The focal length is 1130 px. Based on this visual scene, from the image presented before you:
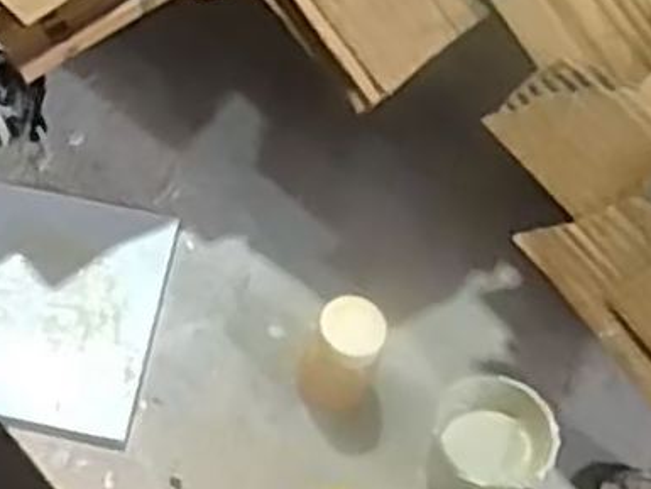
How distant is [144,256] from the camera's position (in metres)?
0.690

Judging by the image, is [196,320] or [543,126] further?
[196,320]

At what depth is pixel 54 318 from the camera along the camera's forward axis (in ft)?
2.145

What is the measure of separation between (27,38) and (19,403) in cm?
20.2

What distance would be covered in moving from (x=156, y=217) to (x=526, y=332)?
23.8 centimetres

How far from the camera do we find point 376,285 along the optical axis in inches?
29.71

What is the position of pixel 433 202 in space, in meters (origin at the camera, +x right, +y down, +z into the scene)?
(0.069, -0.027, 0.737)

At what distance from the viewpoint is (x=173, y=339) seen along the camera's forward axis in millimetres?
667

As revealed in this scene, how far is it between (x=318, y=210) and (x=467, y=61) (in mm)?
142

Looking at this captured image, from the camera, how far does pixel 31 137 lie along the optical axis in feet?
2.354

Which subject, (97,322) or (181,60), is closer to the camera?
(97,322)

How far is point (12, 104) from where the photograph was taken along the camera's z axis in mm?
699

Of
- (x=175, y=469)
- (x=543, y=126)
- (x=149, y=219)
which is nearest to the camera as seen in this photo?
(x=543, y=126)

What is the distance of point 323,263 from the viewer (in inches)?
28.27

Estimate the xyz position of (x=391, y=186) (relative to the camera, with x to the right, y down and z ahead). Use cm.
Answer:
(4.3, -3.8, 75.1)

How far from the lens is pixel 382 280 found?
2.470 ft

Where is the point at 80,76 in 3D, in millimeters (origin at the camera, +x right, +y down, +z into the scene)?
(-166, -113, 751)

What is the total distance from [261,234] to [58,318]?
0.461 feet

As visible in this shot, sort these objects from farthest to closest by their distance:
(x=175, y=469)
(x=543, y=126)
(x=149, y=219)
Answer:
(x=149, y=219)
(x=175, y=469)
(x=543, y=126)

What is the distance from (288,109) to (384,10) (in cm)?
20.0

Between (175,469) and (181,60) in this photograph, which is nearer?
(175,469)

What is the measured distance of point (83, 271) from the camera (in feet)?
2.214

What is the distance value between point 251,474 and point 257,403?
0.135 ft
